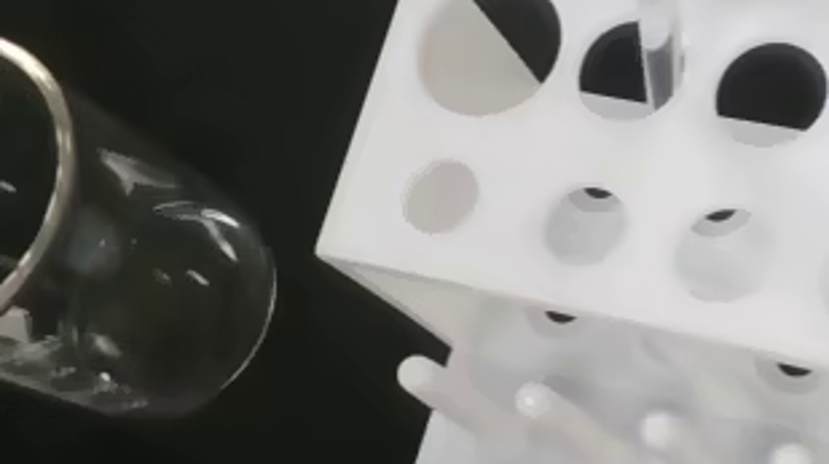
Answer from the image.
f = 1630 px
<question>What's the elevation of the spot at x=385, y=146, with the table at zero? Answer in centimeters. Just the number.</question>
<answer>8.7</answer>
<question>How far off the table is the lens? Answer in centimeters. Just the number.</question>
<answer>37.8</answer>
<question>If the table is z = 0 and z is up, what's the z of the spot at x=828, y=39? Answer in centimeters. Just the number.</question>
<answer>8.9</answer>
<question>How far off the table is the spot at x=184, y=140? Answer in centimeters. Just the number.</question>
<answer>0.0</answer>
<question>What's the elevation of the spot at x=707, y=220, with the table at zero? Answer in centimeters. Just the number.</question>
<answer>8.3</answer>
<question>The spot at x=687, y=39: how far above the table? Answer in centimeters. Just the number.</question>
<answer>8.8</answer>
